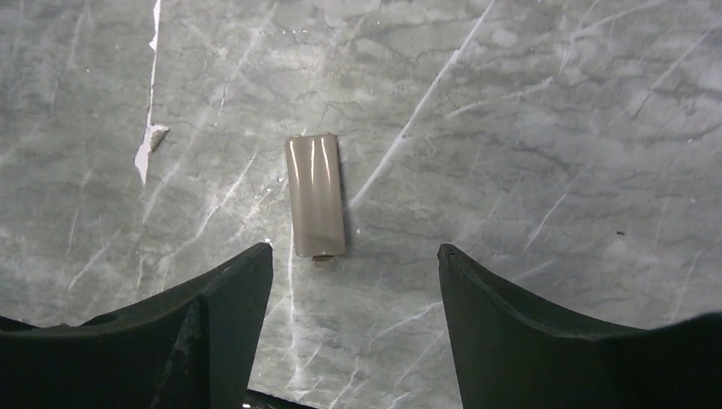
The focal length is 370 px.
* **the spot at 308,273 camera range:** 18.7 centimetres.
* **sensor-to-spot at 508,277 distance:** 17.6 centimetres.
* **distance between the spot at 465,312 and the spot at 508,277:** 8.0 centimetres.
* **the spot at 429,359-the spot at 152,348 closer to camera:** The spot at 152,348.
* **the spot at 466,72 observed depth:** 15.8 centimetres.
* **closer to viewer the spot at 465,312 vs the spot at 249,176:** The spot at 465,312.
